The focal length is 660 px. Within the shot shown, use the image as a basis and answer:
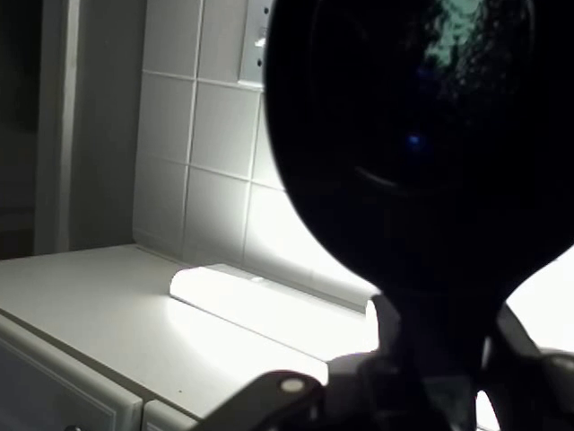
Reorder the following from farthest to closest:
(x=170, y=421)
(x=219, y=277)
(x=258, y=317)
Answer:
(x=219, y=277)
(x=258, y=317)
(x=170, y=421)

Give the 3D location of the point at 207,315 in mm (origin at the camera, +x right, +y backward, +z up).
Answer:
(-89, -743, -114)

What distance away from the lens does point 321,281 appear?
0.800 m

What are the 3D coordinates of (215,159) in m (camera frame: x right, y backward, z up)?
(-0.094, -0.889, 0.074)

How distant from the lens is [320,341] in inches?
26.85

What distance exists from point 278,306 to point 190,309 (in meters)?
0.101

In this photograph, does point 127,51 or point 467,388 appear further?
point 127,51

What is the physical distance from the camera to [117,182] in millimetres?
1006

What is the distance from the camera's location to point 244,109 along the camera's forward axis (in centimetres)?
85.0

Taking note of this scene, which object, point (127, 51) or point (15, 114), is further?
point (15, 114)

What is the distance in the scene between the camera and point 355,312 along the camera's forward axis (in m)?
0.768

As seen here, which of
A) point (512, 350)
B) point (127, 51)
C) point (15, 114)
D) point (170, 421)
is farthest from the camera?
point (15, 114)

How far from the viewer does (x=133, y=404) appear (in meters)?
0.538

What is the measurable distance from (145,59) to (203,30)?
12.0 cm

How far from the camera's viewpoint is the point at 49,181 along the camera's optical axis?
104.7 centimetres

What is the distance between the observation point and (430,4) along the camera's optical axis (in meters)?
0.140

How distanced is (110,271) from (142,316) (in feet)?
0.512

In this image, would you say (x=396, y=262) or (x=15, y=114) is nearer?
(x=396, y=262)

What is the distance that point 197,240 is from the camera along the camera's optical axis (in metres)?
0.927

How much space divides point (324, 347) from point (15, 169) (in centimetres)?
270.8

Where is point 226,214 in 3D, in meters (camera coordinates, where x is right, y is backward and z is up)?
(-0.080, -0.887, 0.001)

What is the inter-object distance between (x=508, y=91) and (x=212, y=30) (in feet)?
2.529

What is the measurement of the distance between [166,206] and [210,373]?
0.402 metres
